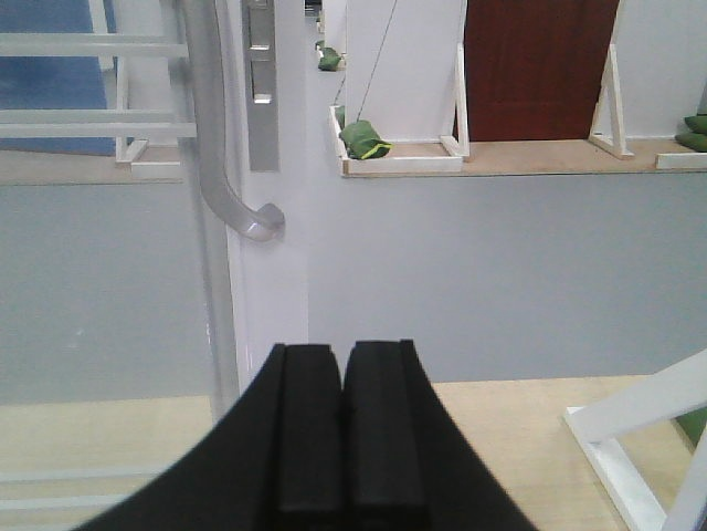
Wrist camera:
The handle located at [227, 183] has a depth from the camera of 46 centimeters.
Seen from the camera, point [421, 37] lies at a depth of 288 centimeters.
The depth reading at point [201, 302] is 55 centimeters.
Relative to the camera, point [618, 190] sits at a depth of 255 centimeters.
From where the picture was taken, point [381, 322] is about 161 centimeters away.
